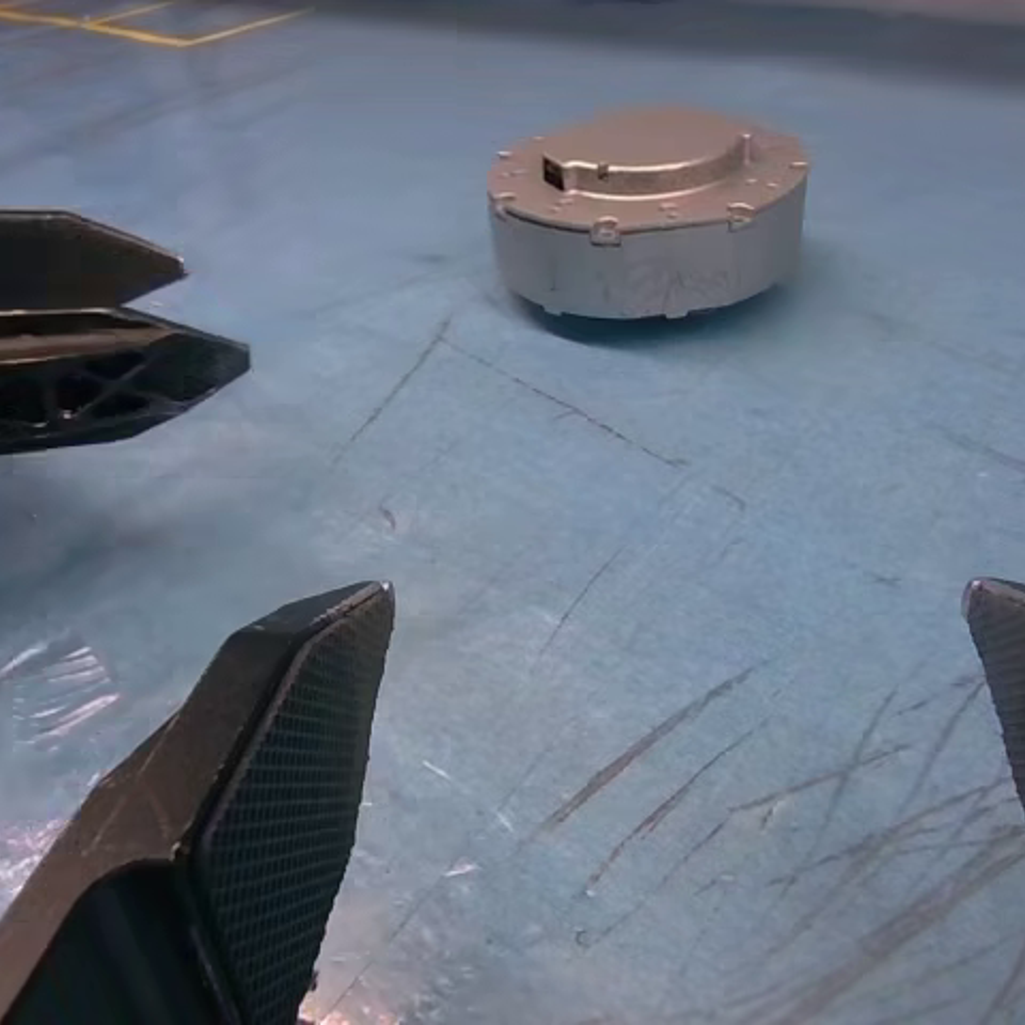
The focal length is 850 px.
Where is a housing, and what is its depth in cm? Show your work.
Position in the image: (645, 210)
Endpoints: (490, 213), (803, 213)
Size in pixels = 803 - 490 = 313 px
True size ≈ 9.4 cm
Distance from the camera = focal length · true size / size in pixels = 850 · 9.4 / 313 = 25.5 cm
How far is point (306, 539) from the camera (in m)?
0.203
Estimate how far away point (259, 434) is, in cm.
23.9
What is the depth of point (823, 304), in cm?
27.0
